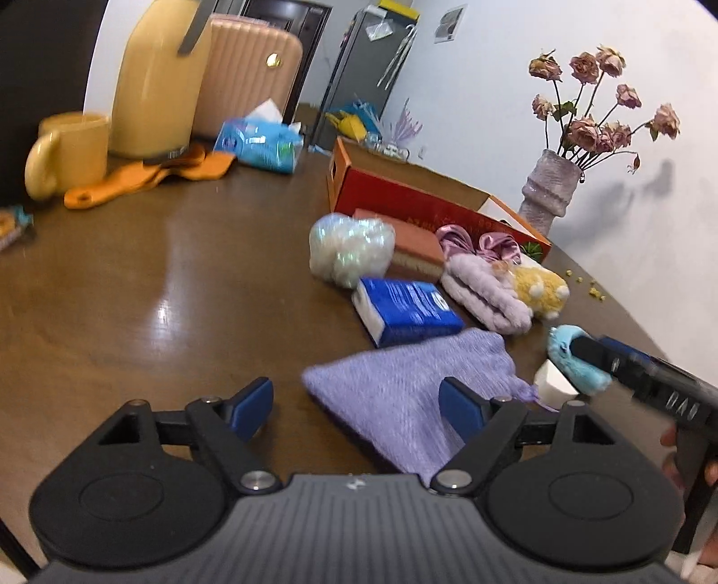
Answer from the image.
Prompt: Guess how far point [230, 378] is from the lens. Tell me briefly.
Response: I'd estimate 16.7 centimetres.

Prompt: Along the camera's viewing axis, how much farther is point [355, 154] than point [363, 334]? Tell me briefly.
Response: Estimated 30.5 centimetres.

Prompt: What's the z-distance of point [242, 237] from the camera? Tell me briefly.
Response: Around 28.8 centimetres.

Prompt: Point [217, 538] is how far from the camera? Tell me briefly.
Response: Depth: 4.0 centimetres.

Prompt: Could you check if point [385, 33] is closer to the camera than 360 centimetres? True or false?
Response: True

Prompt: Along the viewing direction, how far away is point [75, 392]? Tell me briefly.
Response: 11.8 centimetres.

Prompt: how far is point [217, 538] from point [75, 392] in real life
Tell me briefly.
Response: 14.2 centimetres or so.

